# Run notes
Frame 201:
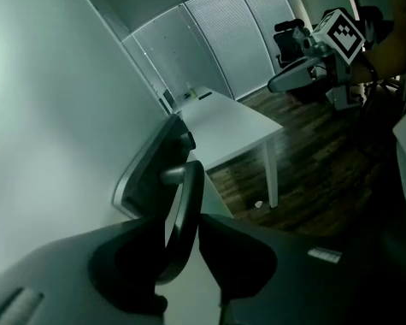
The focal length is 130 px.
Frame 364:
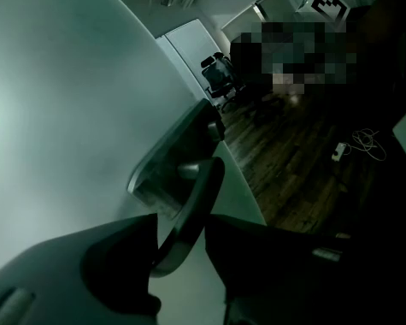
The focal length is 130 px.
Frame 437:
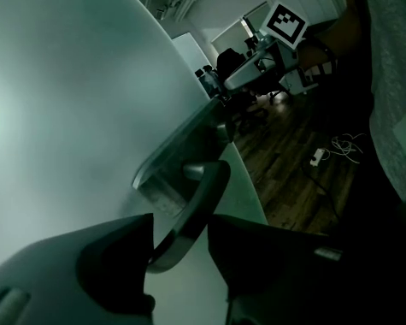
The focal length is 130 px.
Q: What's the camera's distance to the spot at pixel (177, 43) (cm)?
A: I'd say 254 centimetres.
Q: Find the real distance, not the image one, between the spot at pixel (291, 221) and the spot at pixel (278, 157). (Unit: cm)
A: Roughly 68 centimetres in a straight line.
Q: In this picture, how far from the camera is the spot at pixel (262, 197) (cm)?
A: 113 centimetres.
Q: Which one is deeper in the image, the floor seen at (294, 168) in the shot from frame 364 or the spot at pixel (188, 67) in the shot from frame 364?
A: That would be the spot at pixel (188, 67) in the shot from frame 364.
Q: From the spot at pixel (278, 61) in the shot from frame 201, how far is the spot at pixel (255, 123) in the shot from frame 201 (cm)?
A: About 242 centimetres, straight-line.
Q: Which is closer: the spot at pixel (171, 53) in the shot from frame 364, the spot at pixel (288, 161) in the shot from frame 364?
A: That's the spot at pixel (288, 161) in the shot from frame 364.
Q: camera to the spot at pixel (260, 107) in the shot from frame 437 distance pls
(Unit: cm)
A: Its depth is about 218 centimetres.
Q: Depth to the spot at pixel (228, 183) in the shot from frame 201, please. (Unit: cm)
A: It's roughly 131 centimetres from the lens.
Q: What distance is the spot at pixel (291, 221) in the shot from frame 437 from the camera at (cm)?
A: Roughly 88 centimetres.
